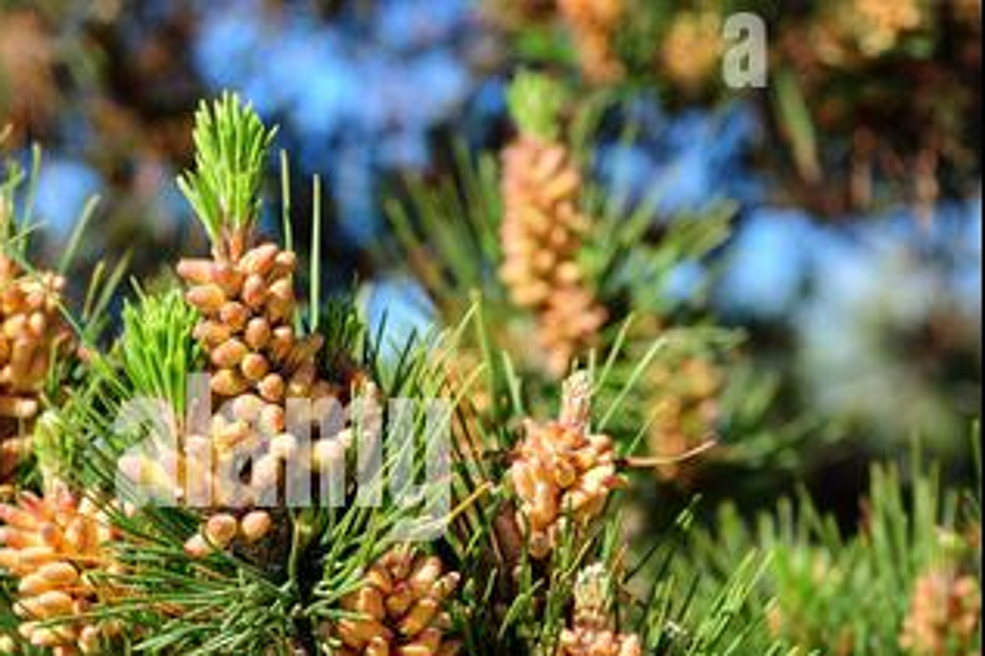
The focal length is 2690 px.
### how long the male pine cone near (253, 393) is (centimetres)? No need to be exact. Just the number.
6

### Find the distance between the male pine cone near (253, 393) and the camera. In centimetres, please. No need to be exact. Just the number.
58

